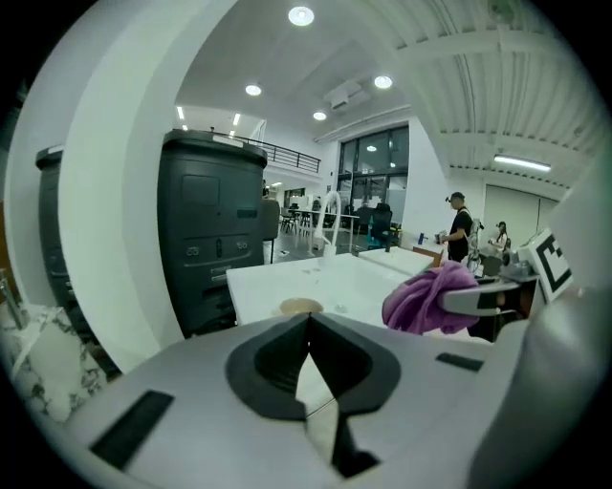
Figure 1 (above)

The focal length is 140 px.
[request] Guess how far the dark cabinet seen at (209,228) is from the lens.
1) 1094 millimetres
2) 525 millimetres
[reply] 2
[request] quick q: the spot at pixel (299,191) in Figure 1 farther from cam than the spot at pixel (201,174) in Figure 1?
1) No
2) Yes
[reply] 2
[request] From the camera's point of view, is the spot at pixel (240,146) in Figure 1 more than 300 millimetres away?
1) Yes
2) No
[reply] 1
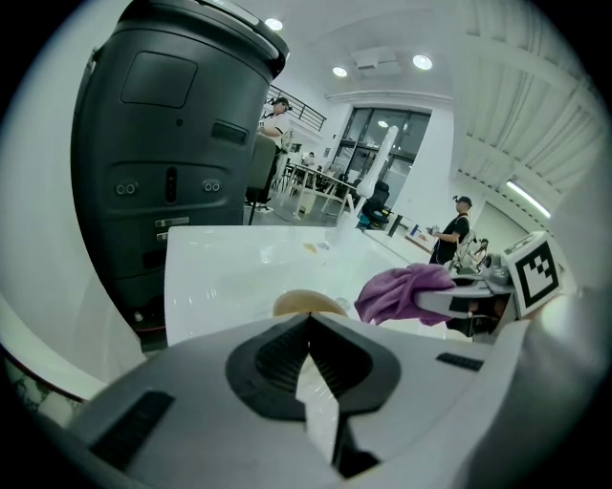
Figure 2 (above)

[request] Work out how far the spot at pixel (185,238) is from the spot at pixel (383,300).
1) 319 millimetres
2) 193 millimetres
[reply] 1
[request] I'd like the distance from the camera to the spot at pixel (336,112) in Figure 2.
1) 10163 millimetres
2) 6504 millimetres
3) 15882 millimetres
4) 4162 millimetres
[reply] 4
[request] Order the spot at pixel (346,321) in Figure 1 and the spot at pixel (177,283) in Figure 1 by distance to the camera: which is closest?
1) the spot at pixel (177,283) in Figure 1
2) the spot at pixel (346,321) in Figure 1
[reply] 2
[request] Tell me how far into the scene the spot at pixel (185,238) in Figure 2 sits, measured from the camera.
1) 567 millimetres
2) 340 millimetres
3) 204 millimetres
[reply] 3
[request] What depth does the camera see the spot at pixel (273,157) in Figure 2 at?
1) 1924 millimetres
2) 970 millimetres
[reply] 2
